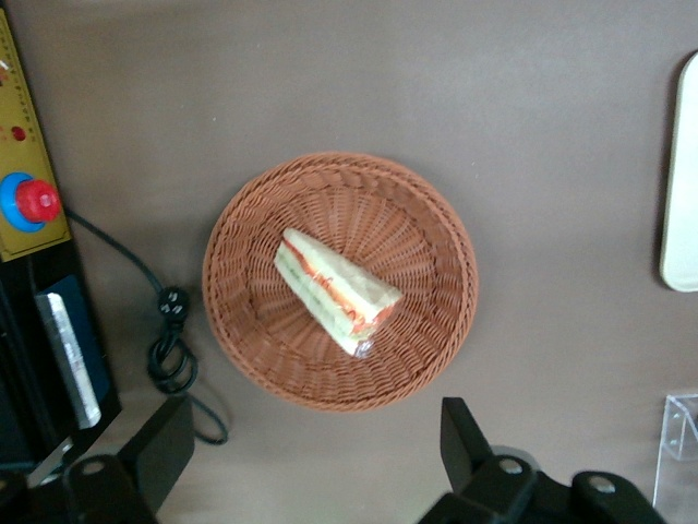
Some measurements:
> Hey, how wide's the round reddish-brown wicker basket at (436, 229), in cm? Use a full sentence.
Measured across, the round reddish-brown wicker basket at (436, 229) comes to 29.6 cm.
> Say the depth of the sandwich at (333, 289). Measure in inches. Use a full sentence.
The estimated depth of the sandwich at (333, 289) from the camera is 16.6 in.
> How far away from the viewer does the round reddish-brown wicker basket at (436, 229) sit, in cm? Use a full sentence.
Seen from the camera, the round reddish-brown wicker basket at (436, 229) lies at a depth of 45.8 cm.
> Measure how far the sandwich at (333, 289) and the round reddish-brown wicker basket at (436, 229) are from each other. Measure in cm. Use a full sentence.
Between the sandwich at (333, 289) and the round reddish-brown wicker basket at (436, 229), the distance is 13.2 cm.
